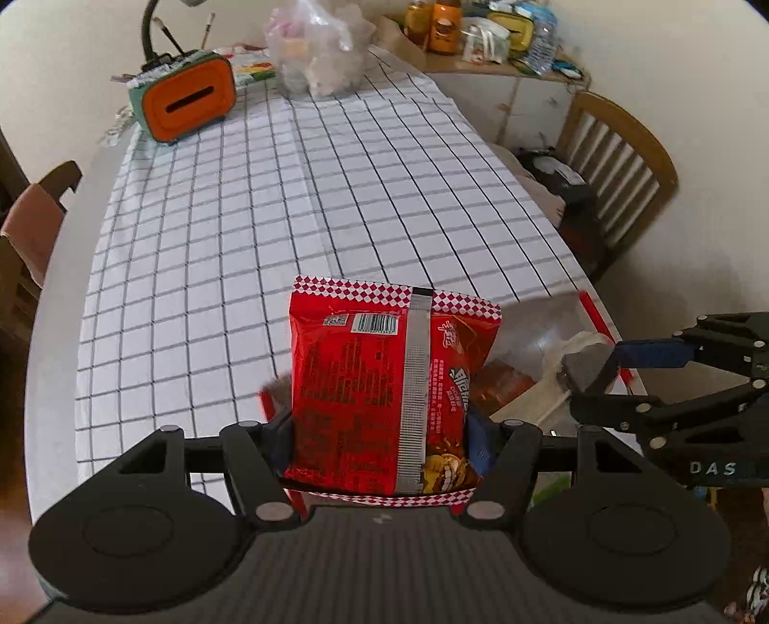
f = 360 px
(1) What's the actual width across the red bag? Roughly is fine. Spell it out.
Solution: Seven centimetres
